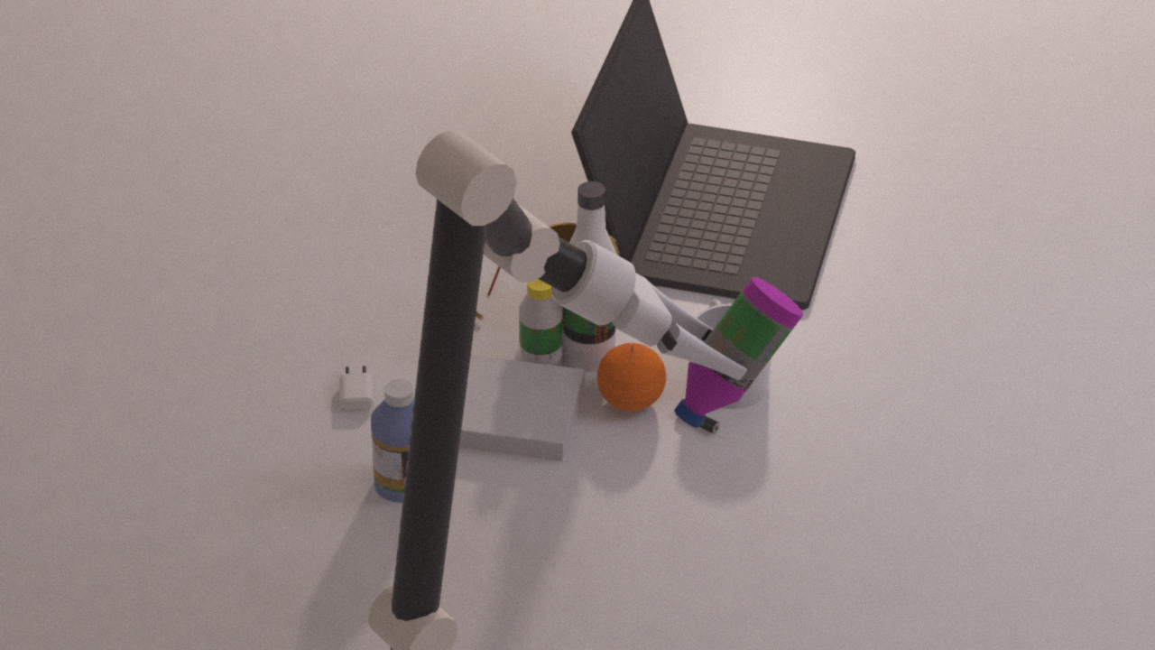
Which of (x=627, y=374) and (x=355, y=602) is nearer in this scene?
(x=355, y=602)

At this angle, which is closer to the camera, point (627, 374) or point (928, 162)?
point (627, 374)

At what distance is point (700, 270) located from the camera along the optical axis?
9.906 ft

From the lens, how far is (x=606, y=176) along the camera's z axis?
9.773 feet

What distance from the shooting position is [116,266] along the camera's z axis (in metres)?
3.034

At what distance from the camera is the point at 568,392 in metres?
2.823

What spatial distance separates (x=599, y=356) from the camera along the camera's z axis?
9.444 feet

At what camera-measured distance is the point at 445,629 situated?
7.835 feet

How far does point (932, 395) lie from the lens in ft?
9.393

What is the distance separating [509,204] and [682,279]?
0.879m

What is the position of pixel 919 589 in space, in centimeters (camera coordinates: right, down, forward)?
(35.0, 27.0, 262.4)

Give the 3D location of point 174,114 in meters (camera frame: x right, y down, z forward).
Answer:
(-0.515, -0.270, 3.286)

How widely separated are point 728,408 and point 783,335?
35.3cm

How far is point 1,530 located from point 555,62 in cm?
106.9

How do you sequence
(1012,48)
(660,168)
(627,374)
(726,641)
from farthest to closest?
(1012,48) > (660,168) > (627,374) > (726,641)

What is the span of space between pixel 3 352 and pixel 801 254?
93.4 centimetres

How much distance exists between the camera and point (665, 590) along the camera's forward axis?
8.590 feet
